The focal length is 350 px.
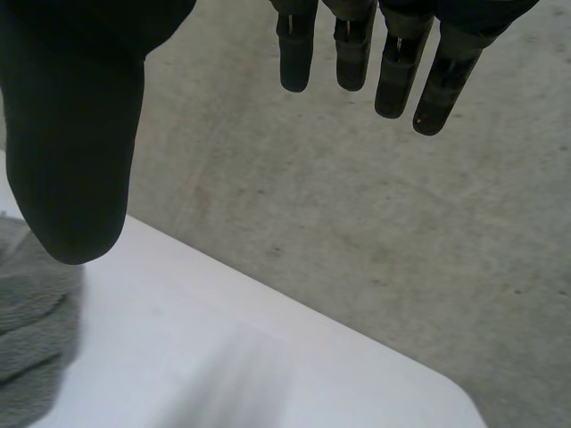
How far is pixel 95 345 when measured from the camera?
0.39 metres

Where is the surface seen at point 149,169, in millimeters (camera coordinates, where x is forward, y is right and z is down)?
(725, -275, -85)

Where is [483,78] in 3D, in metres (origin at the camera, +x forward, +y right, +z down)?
(0.602, 0.347, -0.229)

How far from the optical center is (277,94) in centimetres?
66.2

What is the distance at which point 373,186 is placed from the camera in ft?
2.16

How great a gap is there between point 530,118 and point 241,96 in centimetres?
51.5

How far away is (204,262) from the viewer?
68.3cm

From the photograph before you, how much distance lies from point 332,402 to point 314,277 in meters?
0.25

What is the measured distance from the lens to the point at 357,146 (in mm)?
652

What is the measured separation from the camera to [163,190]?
2.384 ft

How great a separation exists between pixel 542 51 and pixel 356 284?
51.5 cm

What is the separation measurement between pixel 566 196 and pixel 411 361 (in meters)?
0.41

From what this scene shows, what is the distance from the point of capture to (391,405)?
1.749ft

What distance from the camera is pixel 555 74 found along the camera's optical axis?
1.917ft
